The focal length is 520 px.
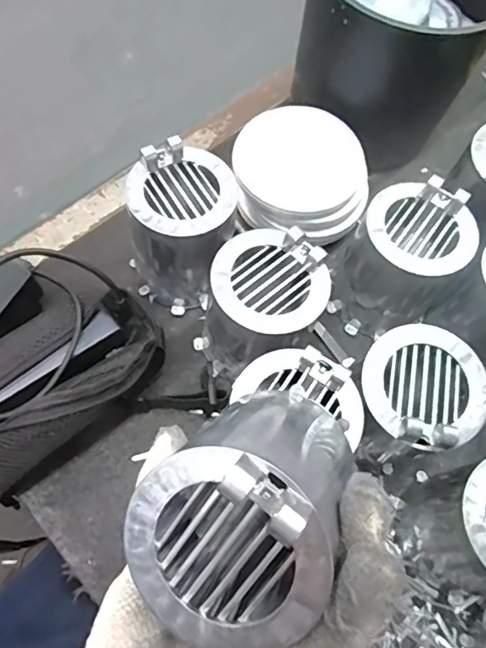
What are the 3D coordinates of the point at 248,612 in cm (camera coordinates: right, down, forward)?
(0.2, 11.8, 21.0)

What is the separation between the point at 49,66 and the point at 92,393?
48.1 cm

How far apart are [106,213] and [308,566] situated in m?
0.42

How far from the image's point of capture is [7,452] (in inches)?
13.98

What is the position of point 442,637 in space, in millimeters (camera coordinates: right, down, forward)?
(151, 239, 398)

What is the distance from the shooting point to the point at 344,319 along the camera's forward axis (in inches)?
19.61

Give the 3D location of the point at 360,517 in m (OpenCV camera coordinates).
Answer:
(0.048, 0.080, 0.216)

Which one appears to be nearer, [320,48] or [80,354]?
[80,354]

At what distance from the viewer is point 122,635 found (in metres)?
0.23

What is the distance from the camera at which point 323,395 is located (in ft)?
1.16

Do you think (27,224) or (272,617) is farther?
(27,224)

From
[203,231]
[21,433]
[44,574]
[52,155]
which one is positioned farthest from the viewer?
[52,155]

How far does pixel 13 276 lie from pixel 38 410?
13.6cm

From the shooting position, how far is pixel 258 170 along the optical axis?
0.49 metres

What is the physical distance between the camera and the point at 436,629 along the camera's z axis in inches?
15.71

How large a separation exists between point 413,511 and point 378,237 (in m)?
0.22

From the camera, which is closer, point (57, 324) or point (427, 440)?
point (427, 440)

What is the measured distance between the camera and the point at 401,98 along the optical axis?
50.7cm

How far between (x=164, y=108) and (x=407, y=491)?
0.51 metres

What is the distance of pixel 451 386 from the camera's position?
1.204ft

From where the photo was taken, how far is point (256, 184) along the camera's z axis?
489mm

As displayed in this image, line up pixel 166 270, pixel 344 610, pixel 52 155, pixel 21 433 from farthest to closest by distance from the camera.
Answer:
1. pixel 52 155
2. pixel 166 270
3. pixel 21 433
4. pixel 344 610

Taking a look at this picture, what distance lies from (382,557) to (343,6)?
420 mm
